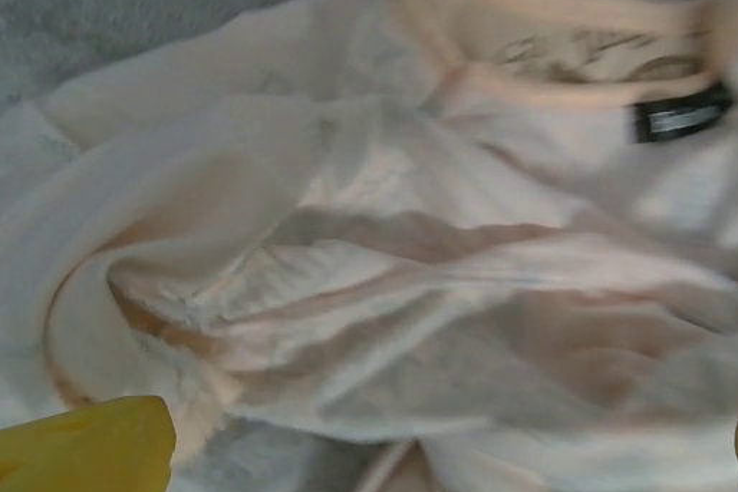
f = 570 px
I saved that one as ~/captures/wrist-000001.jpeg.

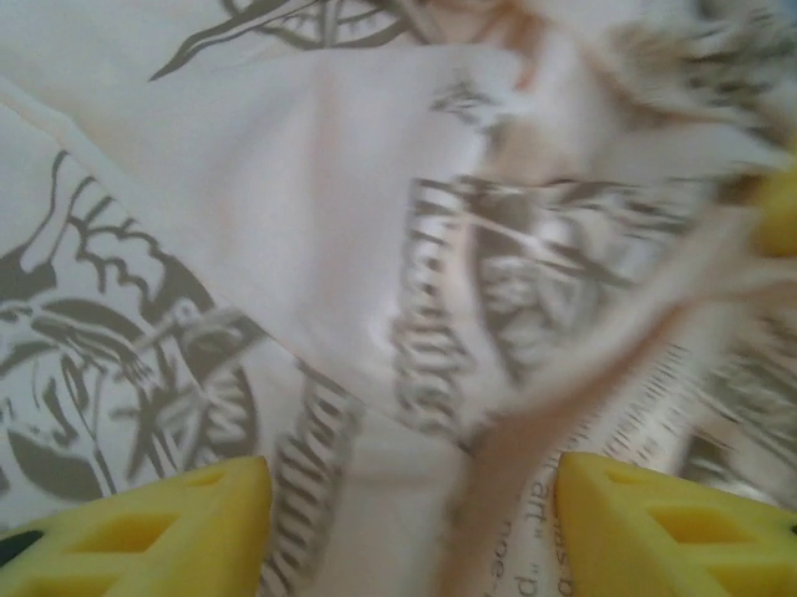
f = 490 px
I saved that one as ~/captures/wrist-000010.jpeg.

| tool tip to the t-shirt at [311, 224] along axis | 1.6 inches |
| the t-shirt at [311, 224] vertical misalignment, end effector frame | up 1.5 inches |
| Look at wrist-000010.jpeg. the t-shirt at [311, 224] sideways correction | left 0.9 inches |
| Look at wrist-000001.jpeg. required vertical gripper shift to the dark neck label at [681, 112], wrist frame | up 0.5 inches |
